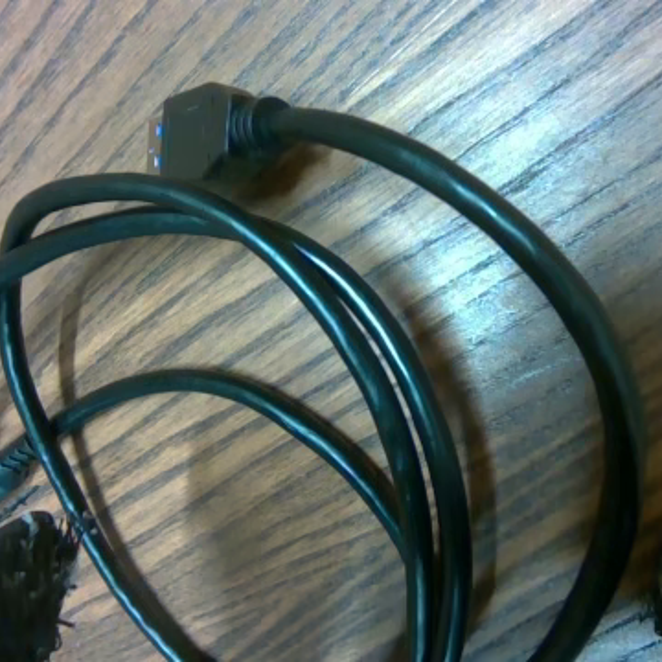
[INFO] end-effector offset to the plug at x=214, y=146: Left 1.1 inches, up 2.2 inches, forward 1.4 inches.
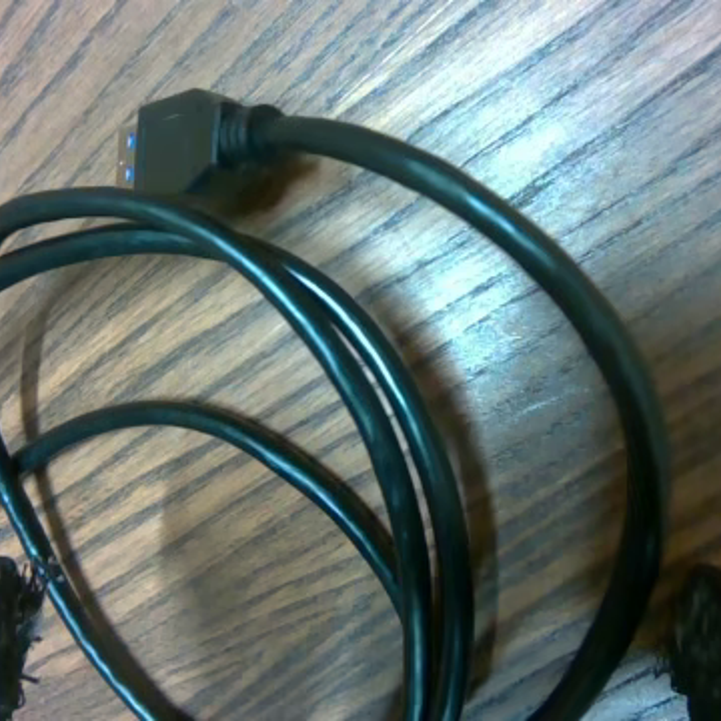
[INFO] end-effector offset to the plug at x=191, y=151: Left 1.1 inches, up 2.3 inches, forward 1.5 inches.
